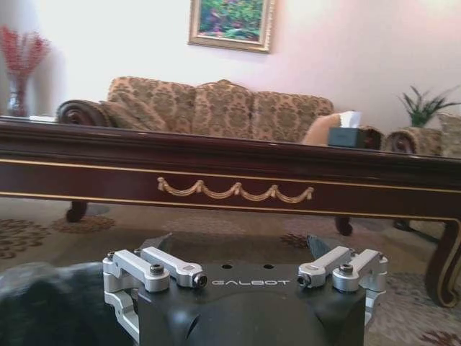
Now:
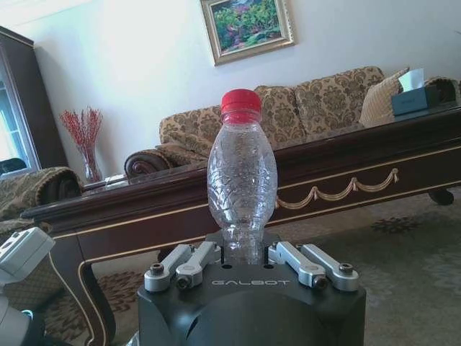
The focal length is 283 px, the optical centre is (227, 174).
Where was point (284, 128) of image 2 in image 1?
[234, 127]
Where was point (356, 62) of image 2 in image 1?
[315, 90]
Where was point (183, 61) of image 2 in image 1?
[156, 26]
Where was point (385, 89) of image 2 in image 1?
[329, 122]
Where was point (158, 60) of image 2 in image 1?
[130, 14]
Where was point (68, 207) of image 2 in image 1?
out of view
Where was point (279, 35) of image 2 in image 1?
[257, 39]
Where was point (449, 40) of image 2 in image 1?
[390, 101]
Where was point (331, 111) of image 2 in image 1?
[280, 126]
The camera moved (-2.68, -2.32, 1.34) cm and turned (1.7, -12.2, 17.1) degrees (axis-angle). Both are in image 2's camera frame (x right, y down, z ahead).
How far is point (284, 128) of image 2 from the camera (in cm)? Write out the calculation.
Match in image 1: (234, 127)
Lens distortion: small
Corrected for the turn = (234, 127) rotated by (-1.7, 12.2, -17.1) degrees = (281, 125)
Parallax in x = 281 − 284 = -3 px, too small to triangulate
Estimated depth ≈ 245.8 cm
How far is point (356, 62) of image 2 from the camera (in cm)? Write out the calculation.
Match in image 1: (315, 90)
Lens distortion: small
Corrected for the turn = (315, 90) rotated by (-1.7, 12.2, -17.1) degrees = (354, 59)
Parallax in y = 59 − 62 = -3 px, too small to triangulate
Estimated depth ≈ 265.1 cm
